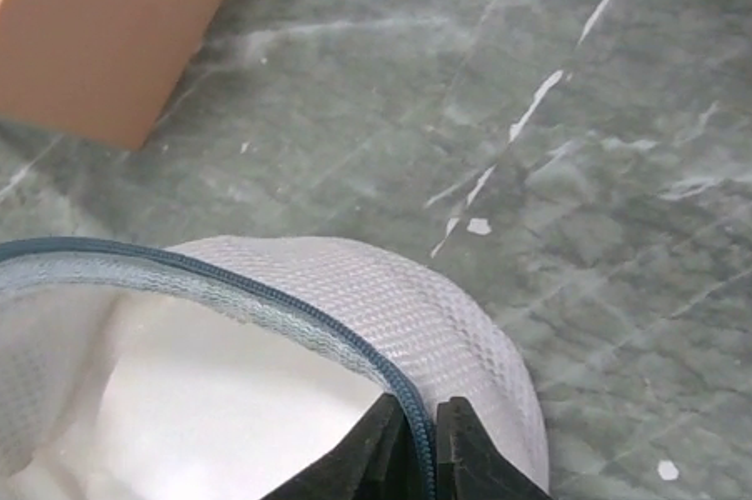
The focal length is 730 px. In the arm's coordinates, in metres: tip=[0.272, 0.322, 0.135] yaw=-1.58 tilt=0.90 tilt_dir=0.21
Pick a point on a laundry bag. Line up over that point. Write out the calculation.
Laundry bag: pixel (107, 384)
Where the gripper would land: (526, 373)
Offset right in the picture ≈ -0.112 m
Offset up in the picture ≈ 0.000 m
Picture right, in the arm's axes = (cos(yaw), sin(yaw)) = (cos(-1.58), sin(-1.58)) = (-0.009, -1.000)
Picture up, in the arm's axes = (-sin(yaw), cos(yaw)) = (1.000, -0.009)
Move = offset right * picture right + offset up * picture up = -0.112 * (-0.009, -1.000) + 0.000 * (1.000, -0.009) = (0.001, 0.112) m
New position = tip + move = (0.272, 0.322) + (0.001, 0.112) = (0.273, 0.434) m
Distance to move = sqrt(0.001^2 + 0.112^2) = 0.112 m
Already lined up (within 0.02 m)? 0.112 >= 0.02, so no
